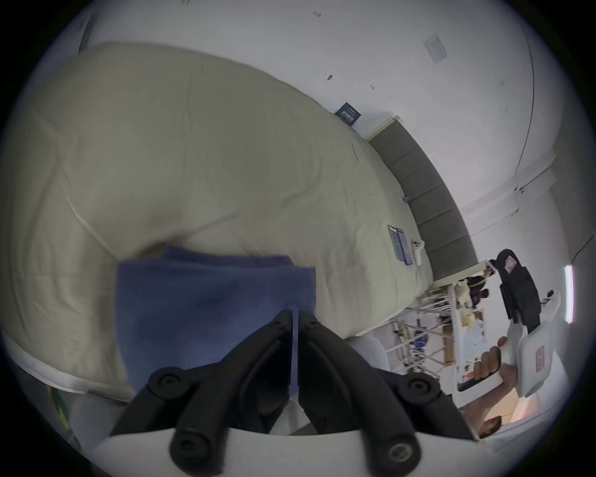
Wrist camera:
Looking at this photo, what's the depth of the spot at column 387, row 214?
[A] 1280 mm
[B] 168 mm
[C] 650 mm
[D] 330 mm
[C]
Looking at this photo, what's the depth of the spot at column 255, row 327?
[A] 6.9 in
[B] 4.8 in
[A]
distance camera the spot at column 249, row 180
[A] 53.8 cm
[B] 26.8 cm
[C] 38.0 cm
[B]
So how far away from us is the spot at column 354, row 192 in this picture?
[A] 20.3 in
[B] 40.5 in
[A]
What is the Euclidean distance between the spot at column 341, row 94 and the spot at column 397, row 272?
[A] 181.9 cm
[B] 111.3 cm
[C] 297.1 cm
[B]
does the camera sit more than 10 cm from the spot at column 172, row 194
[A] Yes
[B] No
[A]
